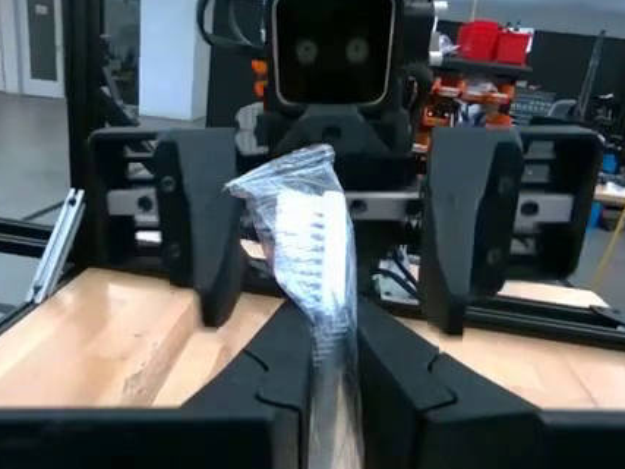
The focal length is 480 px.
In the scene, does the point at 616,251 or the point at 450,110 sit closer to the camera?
the point at 450,110

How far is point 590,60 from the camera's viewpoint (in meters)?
4.182

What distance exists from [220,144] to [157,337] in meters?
0.391

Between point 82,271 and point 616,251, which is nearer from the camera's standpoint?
point 82,271

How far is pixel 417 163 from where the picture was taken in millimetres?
178

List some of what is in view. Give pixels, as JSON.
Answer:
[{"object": "clear-wrapped toothbrush", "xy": [303, 242]}]

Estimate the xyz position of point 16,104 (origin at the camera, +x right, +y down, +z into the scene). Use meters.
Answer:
(-3.246, -1.420, 4.893)

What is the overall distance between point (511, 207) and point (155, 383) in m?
0.370

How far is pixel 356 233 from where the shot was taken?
182mm

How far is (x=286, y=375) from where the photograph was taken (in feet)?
0.216

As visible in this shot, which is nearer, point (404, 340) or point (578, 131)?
point (404, 340)

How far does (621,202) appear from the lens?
1922 millimetres

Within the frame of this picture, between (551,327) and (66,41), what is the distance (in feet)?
2.211

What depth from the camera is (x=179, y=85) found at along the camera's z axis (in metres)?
4.759

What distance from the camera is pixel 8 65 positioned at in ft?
15.061

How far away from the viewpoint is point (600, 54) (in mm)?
4164

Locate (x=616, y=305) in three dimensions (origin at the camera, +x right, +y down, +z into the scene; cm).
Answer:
(166.1, 38.9, 270.0)

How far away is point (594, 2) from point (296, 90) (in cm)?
516.2
